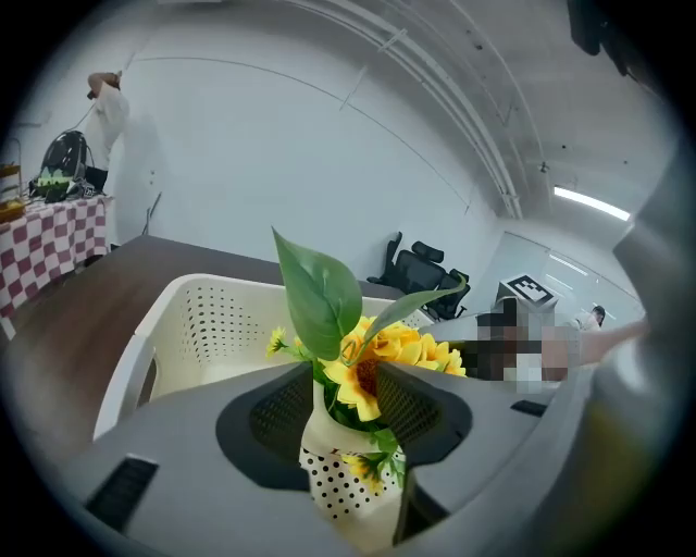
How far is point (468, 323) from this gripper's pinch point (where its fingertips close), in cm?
13.6

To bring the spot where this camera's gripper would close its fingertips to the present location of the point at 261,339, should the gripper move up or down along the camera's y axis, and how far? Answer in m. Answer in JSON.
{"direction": "down", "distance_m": 0.029}

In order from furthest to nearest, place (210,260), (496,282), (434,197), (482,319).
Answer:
(496,282), (434,197), (210,260), (482,319)

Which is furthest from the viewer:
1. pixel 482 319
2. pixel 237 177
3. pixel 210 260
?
pixel 237 177

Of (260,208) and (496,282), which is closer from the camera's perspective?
(260,208)

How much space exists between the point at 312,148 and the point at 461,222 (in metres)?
2.437

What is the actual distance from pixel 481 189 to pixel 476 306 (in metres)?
2.303

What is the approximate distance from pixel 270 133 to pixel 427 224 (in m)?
2.117

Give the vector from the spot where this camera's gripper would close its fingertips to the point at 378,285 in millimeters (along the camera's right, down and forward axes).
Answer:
(156, -17, 722)

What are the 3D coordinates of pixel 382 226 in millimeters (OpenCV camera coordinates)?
(414, -611, 1862)

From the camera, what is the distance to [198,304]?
137 mm

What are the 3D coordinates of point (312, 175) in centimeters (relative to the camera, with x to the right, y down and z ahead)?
(-32.6, -97.6, 139.1)

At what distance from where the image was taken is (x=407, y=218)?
1.929 m

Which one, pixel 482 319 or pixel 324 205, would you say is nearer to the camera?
pixel 482 319

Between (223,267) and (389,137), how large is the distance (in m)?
1.999

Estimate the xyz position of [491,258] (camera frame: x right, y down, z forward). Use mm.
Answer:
(3063, -431, 2830)

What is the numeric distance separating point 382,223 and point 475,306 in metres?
2.863

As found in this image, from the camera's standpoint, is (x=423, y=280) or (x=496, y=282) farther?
(x=496, y=282)

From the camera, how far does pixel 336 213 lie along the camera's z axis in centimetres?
162.9

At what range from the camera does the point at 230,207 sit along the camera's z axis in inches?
48.99

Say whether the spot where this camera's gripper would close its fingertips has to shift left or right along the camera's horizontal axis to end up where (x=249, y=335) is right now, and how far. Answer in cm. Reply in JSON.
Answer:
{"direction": "left", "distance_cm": 13.4}

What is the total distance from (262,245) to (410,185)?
1806mm

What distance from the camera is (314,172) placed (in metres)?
1.383

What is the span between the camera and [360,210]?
1.696 metres

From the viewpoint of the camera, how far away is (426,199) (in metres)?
1.911

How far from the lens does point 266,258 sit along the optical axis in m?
1.572

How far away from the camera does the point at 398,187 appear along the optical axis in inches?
67.79
